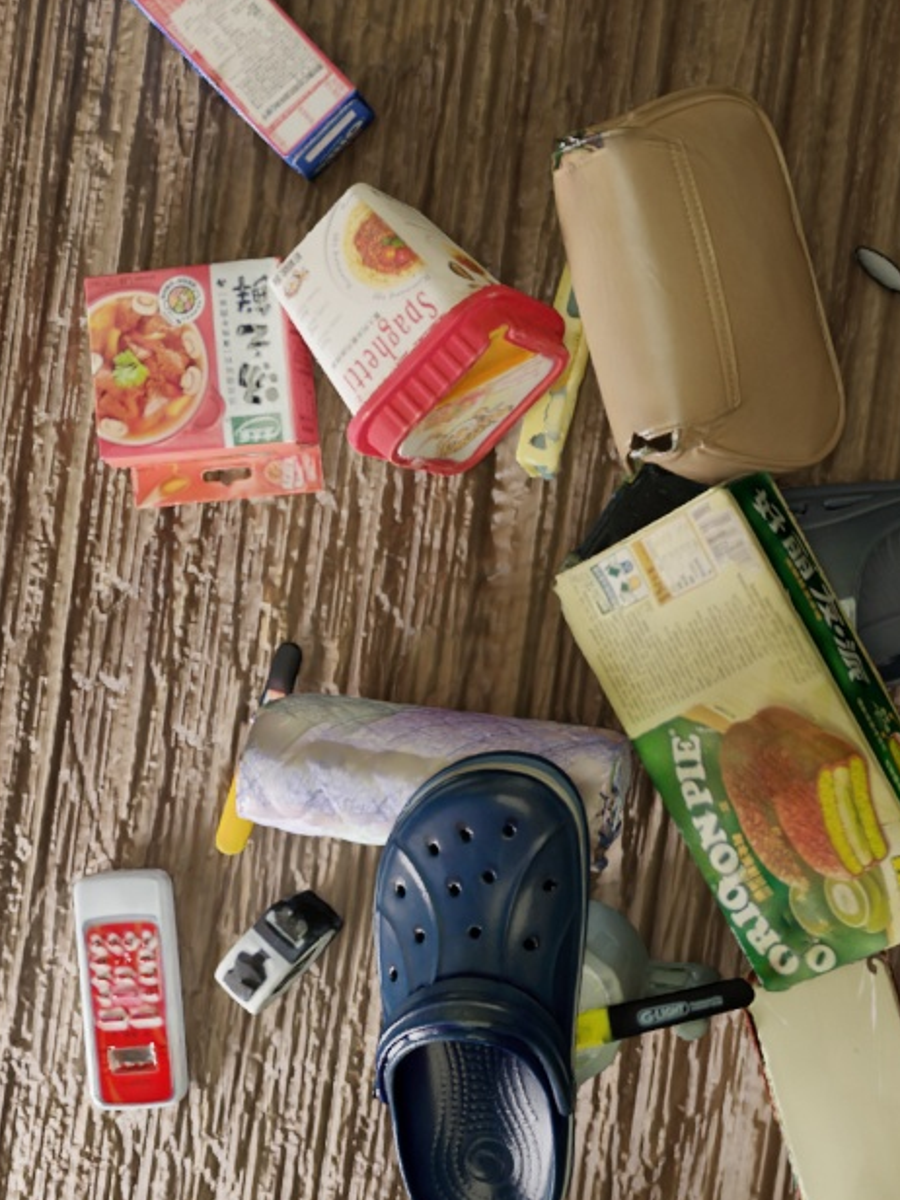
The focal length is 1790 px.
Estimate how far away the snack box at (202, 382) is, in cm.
99.2
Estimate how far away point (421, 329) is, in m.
0.891
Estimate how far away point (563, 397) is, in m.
0.983
